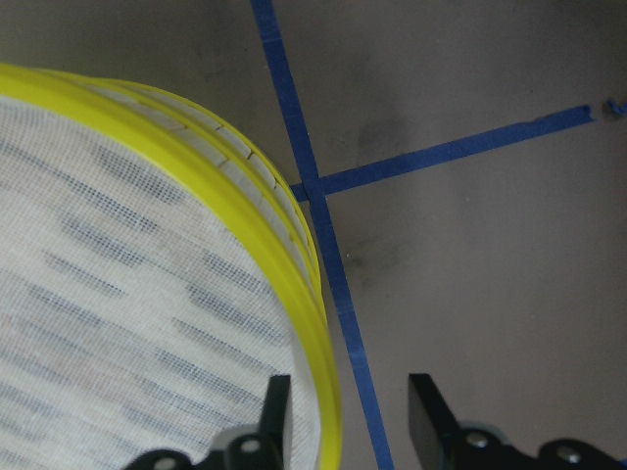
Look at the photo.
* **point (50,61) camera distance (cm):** 21.9
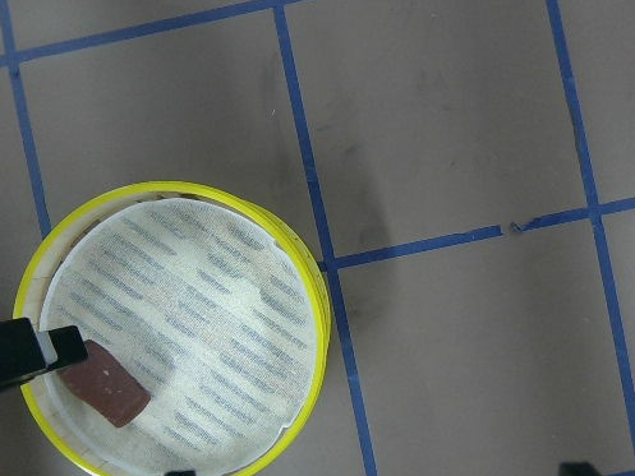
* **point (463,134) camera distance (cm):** 52.1
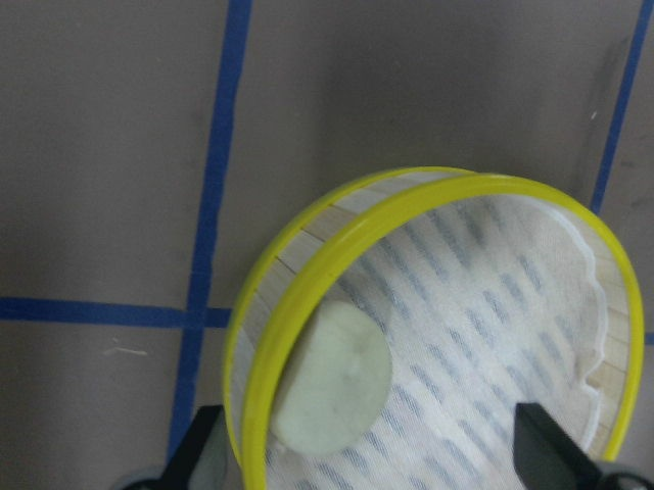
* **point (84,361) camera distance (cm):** 21.3
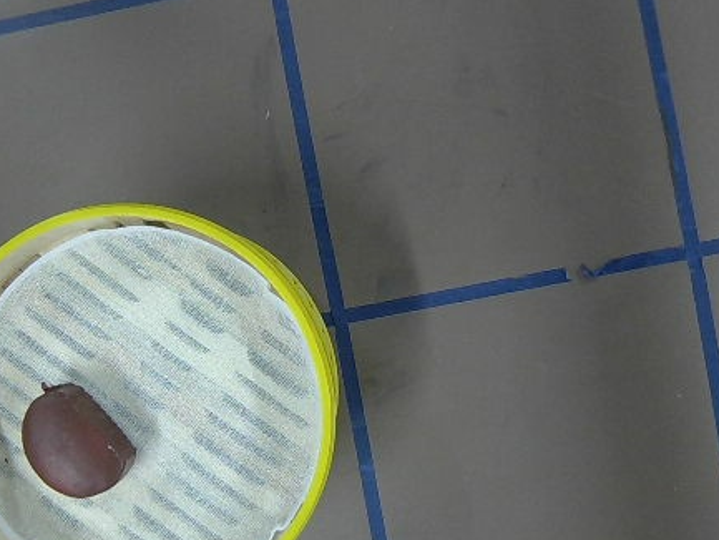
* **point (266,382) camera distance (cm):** 42.9
